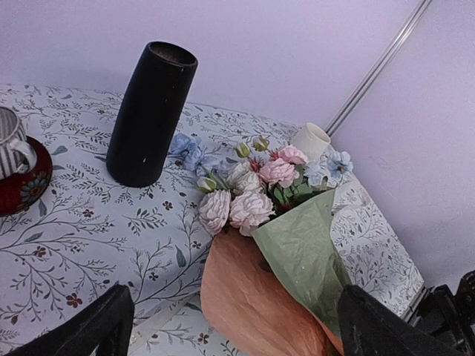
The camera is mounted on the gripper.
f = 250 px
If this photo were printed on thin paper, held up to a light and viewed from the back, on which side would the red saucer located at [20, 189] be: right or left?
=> right
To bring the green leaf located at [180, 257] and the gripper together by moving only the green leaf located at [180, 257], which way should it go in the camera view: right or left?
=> right
